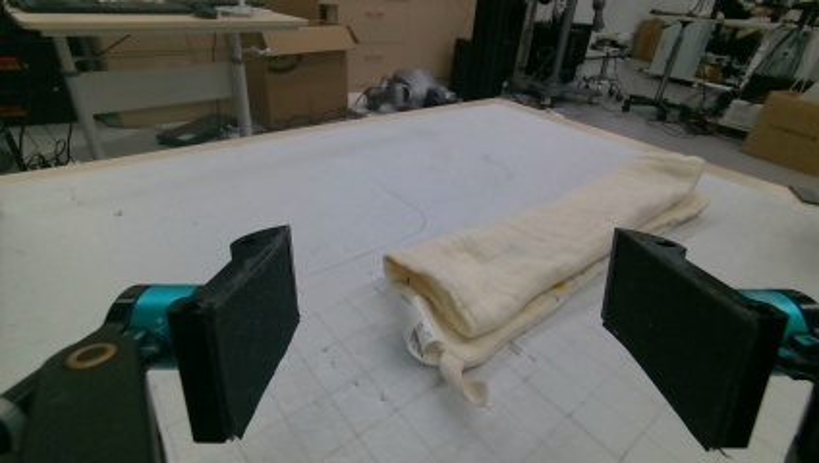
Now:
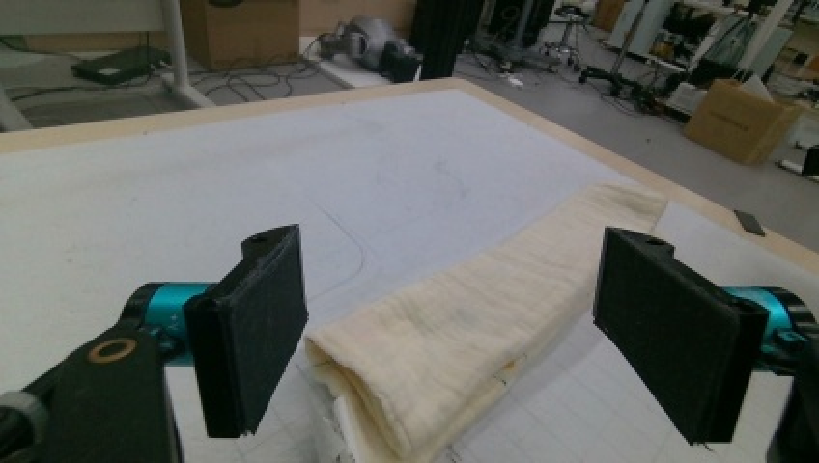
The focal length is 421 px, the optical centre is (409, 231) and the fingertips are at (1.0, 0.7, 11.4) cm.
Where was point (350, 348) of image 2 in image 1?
[421, 260]
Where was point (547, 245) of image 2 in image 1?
[589, 201]
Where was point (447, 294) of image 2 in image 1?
[500, 234]
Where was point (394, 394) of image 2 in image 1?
[461, 289]
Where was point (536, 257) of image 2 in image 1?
[579, 209]
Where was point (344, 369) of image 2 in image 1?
[416, 278]
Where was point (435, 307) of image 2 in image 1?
[490, 243]
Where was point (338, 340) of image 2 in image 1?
[412, 256]
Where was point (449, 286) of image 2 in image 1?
[501, 229]
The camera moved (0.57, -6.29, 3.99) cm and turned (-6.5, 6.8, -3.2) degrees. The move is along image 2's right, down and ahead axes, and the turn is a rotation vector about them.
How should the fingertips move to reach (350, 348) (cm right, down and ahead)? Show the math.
Same point in image 1: (421, 260)
Lens distortion: small
Without the rotation = (421, 260) rotated by (6.5, -6.8, 3.2) degrees = (371, 211)
Shift in y = 211 − 348 = -137 px
Pixels from centre = 211 − 231 = -20 px
Depth = (focal length × move down − pixels from centre × move ahead) ÷ shift = (421 × (-6.29) − (-20) × 3.99) ÷ (-137) = (-2648.09 − (-79.8)) ÷ (-137) = -2568.29 ÷ (-137) = 18.7 cm
Right of the camera = (x − centre x) × depth ÷ focal length = (350 − 409) × 18.7 ÷ 421 = -2.6 cm
Down from the camera = (y − centre y) × depth ÷ focal length = (348 − 231) × 18.7 ÷ 421 = 5.2 cm
Offset = (right, down, depth) − fingertips = (-2.6, 5.2, 18.7) − (1.0, 0.7, 11.4) = (-3.6, 4.5, 7.3) cm
Between the fingers? no
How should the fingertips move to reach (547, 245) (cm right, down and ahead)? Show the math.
Same point in image 1: (589, 201)
Lens distortion: small
Without the rotation = (589, 201) rotated by (6.5, -6.8, 3.2) degrees = (537, 163)
Shift in y = 163 − 245 = -82 px
Pixels from centre = 163 − 231 = -68 px
Depth = (focal length × move down − pixels from centre × move ahead) ÷ shift = (421 × (-6.29) − (-68) × 3.99) ÷ (-82) = (-2648.09 − (-271.32)) ÷ (-82) = -2376.77 ÷ (-82) = 29.0 cm
Right of the camera = (x − centre x) × depth ÷ focal length = (547 − 409) × 29.0 ÷ 421 = 9.5 cm
Down from the camera = (y − centre y) × depth ÷ focal length = (245 − 231) × 29.0 ÷ 421 = 1.0 cm
Offset = (right, down, depth) − fingertips = (9.5, 1.0, 29.0) − (1.0, 0.7, 11.4) = (8.5, 0.3, 17.6) cm
Between the fingers? no
